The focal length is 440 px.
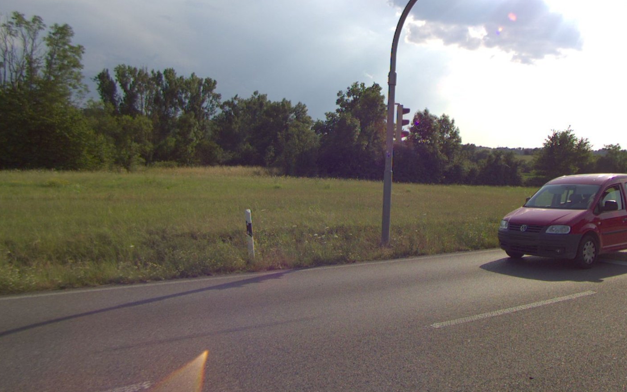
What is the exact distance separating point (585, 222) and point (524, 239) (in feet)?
4.32

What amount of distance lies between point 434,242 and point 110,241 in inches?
280

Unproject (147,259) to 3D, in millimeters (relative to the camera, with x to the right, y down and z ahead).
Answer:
(-2937, 1082, 8240)

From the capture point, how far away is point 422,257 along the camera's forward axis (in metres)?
9.23

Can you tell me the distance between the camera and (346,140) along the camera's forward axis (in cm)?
5201

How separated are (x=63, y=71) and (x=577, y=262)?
4468 centimetres

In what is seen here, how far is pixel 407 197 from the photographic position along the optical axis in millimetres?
18354

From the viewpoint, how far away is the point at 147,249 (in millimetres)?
8335

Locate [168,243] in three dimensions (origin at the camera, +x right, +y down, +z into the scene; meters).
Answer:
(-2.74, 0.87, 8.74)

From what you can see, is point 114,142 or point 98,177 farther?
point 114,142

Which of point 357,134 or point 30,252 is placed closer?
point 30,252

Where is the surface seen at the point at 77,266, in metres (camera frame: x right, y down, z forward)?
(-3.75, 1.08, 7.48)

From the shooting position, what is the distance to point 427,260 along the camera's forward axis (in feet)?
29.1

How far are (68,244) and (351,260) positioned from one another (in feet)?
16.9

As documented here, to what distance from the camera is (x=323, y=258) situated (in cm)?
891

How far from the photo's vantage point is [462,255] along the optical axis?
30.2 ft

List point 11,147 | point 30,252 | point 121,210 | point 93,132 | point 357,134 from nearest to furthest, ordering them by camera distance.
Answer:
1. point 30,252
2. point 121,210
3. point 11,147
4. point 93,132
5. point 357,134

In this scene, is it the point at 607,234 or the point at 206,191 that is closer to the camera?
the point at 607,234

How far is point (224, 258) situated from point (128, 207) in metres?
4.52

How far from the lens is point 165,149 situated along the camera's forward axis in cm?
7883

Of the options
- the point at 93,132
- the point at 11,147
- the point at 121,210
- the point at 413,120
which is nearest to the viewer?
the point at 121,210

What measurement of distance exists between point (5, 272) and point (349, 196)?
1216 cm

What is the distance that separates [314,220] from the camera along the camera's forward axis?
1133 centimetres
